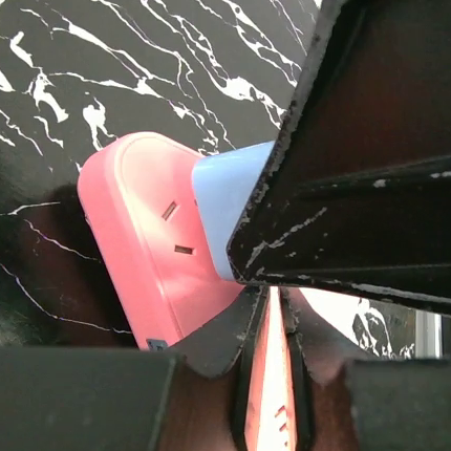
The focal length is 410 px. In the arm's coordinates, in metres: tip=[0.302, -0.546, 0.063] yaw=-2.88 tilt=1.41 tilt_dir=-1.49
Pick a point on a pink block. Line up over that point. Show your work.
Pink block: at (134, 184)
Spot straight below the gripper: (189, 312)
Error right in the image ≈ -0.052 m
Error up in the image ≈ 0.024 m
Image right, in the arm's axes = (cos(yaw), sin(yaw)) = (cos(-2.88), sin(-2.88)) = (-0.966, -0.259)
Image up, in the arm's axes = (-sin(yaw), cos(yaw)) = (0.259, -0.966)
Move = error right * image right + error up * image up = -0.052 * (-0.966, -0.259) + 0.024 * (0.259, -0.966) = (0.056, -0.010) m
Target = tip + move = (0.302, -0.546) + (0.056, -0.010) = (0.358, -0.556) m
Distance to move = sqrt(0.056^2 + (-0.010)^2) = 0.057 m
Already lined up (within 0.02 m)? 0.057 >= 0.02, so no
